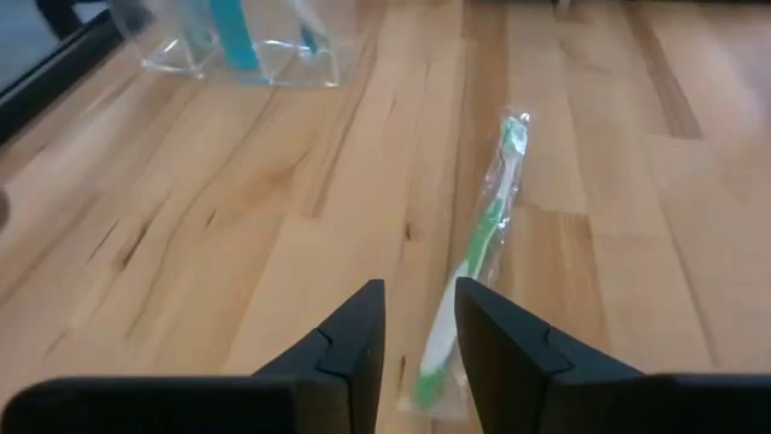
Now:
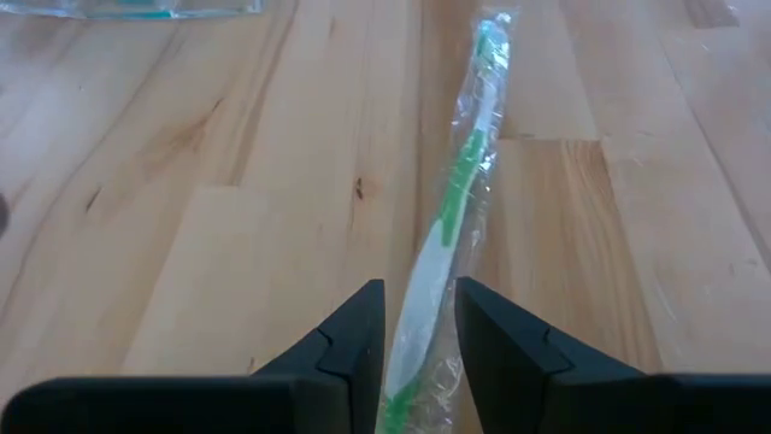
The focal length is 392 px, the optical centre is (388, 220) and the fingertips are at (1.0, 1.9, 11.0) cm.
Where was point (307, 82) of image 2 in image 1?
[372, 146]
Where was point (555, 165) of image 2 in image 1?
[554, 231]
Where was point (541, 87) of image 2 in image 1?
[548, 171]
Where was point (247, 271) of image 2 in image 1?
[323, 283]
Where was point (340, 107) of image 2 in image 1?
[396, 169]
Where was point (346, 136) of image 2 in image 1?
[400, 192]
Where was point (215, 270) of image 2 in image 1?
[300, 279]
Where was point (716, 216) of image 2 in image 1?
[667, 278]
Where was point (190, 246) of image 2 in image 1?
[282, 260]
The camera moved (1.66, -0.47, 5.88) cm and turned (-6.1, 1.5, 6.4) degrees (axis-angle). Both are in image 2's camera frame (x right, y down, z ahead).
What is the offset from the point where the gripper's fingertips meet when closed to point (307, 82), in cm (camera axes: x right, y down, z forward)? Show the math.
Same point in image 1: (372, 146)
Lens distortion: small
Corrected for the turn = (372, 146) rotated by (6.1, -1.5, -6.4) degrees = (350, 105)
Disparity in x = 350 - 307 = 43 px
Pixels from centre = 350 - 388 = -38 px
Depth = (focal length * move right - pixels from centre * move ahead) / disparity = (392 * 1.66 - (-38) * 5.88) / 43 = (650.72 - (-223.44)) / 43 = 874.16 / 43 = 20.3 cm
Right of the camera = (x - centre x) * depth / focal length = (307 - 388) * 20.3 / 392 = -4.2 cm
Down from the camera = (y - centre y) * depth / focal length = (82 - 220) * 20.3 / 392 = -7.1 cm
Offset = (right, down, depth) - fingertips = (-4.2, -7.1, 20.3) - (1.0, 1.9, 11.0) = (-5.2, -9.0, 9.3) cm
Between the fingers? no
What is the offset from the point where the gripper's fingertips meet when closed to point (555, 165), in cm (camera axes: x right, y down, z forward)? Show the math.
Same point in image 1: (554, 231)
Lens distortion: small, but the parallax is too slight for a reliable depth
Depth ≈ 16.2 cm
Right of the camera = (x - centre x) * depth / focal length = (555 - 388) * 16.2 / 392 = 6.9 cm
Down from the camera = (y - centre y) * depth / focal length = (165 - 220) * 16.2 / 392 = -2.3 cm
Offset = (right, down, depth) - fingertips = (6.9, -2.3, 16.2) - (1.0, 1.9, 11.0) = (5.9, -4.2, 5.2) cm
Between the fingers? no
